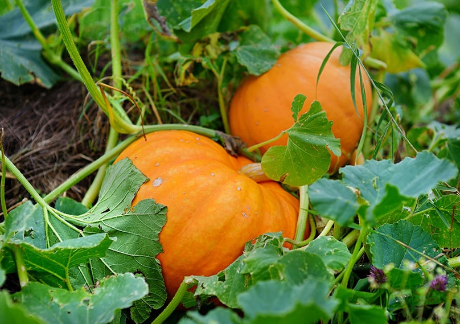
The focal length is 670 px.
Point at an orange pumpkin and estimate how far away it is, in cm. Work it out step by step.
Position in the image: (206, 202)
Opposite edges: (134, 142), (291, 238)
Size in pixels = √((291 − 134)² + (238 − 142)²) = 184 px
Actual size ≈ 28.7 cm
Distance = focal length × actual size / size in pixels = 670 × 28.7 / 184 = 104.5 cm
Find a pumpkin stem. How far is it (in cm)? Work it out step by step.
Position in the image: (254, 172)
Opposite edges: (241, 167), (271, 179)
Size in pixels = √((271 − 241)² + (179 − 167)²) = 32 px
Actual size ≈ 5.5 cm
Distance = focal length × actual size / size in pixels = 670 × 5.5 / 32 = 115.2 cm
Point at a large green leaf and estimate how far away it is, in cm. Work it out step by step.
Position in the image: (126, 232)
Opposite edges: (114, 165), (143, 318)
Size in pixels = √((143 − 114)² + (318 − 165)²) = 156 px
Actual size ≈ 23.6 cm
Distance = focal length × actual size / size in pixels = 670 × 23.6 / 156 = 101.4 cm
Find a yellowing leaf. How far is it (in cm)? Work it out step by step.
Position in the image: (394, 53)
Opposite edges: (371, 37), (422, 66)
Size in pixels = √((422 − 371)² + (66 − 37)²) = 59 px
Actual size ≈ 12.3 cm
Distance = focal length × actual size / size in pixels = 670 × 12.3 / 59 = 139.7 cm
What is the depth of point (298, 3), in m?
1.58
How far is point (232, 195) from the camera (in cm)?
104.5
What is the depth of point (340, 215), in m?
0.82
